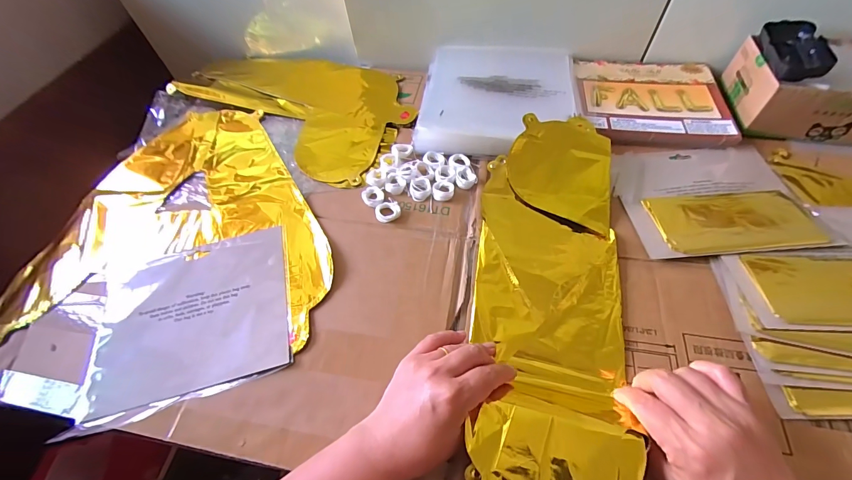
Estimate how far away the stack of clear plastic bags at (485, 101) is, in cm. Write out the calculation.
Opposite edges: (420, 103), (577, 109)
Actual size ≈ 22.5 cm
Size in the image = sqrt((577 - 420)^2 + (109 - 103)^2) = 157 px
Focal length ≈ 360 px
Depth = focal length * actual size / size in the image = 360 * 22.5 / 157 = 51.6 cm
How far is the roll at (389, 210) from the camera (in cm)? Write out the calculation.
Opposite edges: (374, 212), (401, 212)
Actual size ≈ 3.2 cm
Size in the image = 401 - 374 = 27 px
Depth = focal length * actual size / size in the image = 360 * 3.2 / 27 = 42.7 cm
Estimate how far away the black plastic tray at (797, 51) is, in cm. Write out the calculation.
Opposite edges: (760, 51), (833, 51)
Actual size ≈ 8.8 cm
Size in the image = 833 - 760 = 73 px
Depth = focal length * actual size / size in the image = 360 * 8.8 / 73 = 43.4 cm
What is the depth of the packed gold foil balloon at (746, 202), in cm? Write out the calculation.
Opposite edges: (632, 223), (851, 209)
Actual size ≈ 25.0 cm
Size in the image = sqrt((851 - 632)^2 + (223 - 209)^2) = 219 px
Depth = focal length * actual size / size in the image = 360 * 25.0 / 219 = 41.1 cm
